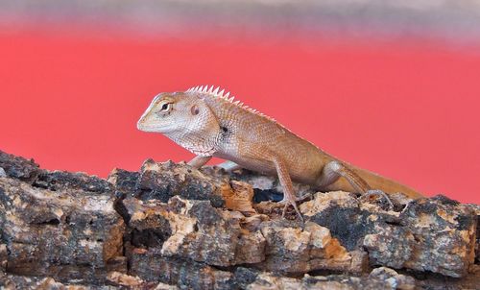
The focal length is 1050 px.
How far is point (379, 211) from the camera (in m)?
0.331
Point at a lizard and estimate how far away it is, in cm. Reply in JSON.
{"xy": [254, 143], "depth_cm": 40.5}
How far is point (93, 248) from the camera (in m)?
0.311
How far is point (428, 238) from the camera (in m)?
0.325
